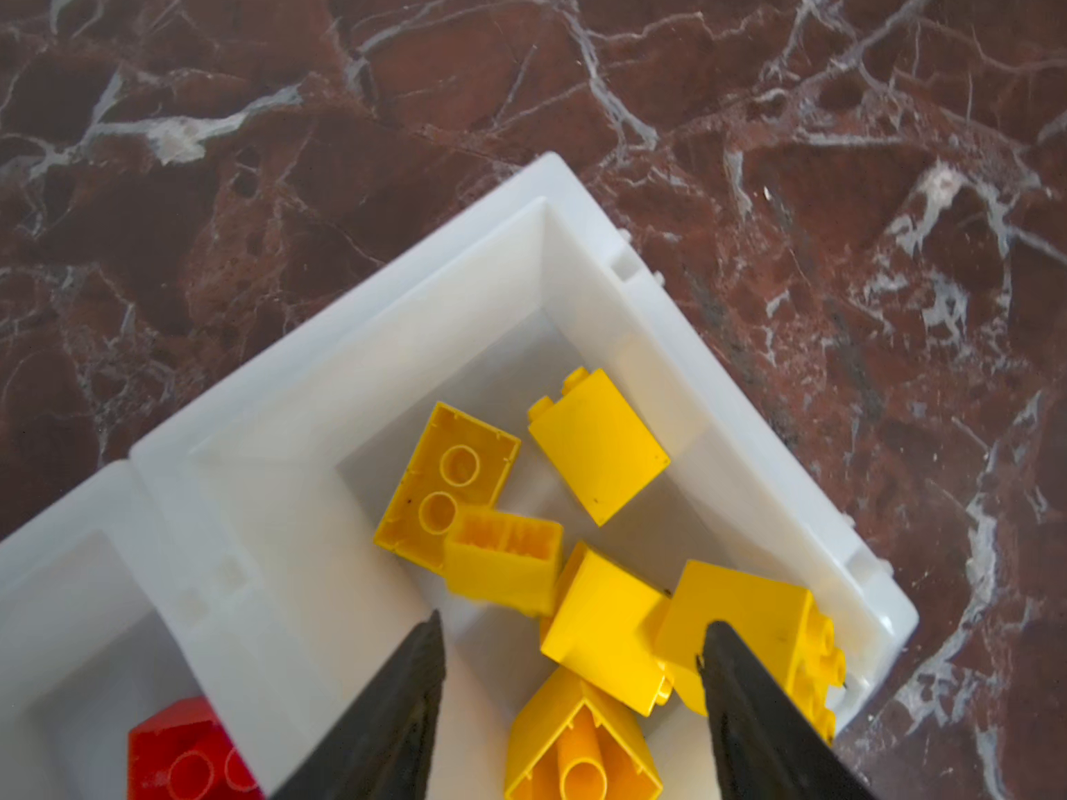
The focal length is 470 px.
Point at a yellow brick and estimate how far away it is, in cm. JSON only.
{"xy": [596, 443], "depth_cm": 15.6}
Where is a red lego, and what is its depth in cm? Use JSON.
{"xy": [184, 763], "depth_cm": 14.1}
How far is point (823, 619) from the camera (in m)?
0.128
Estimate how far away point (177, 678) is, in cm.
16.3
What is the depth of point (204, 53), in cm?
20.6
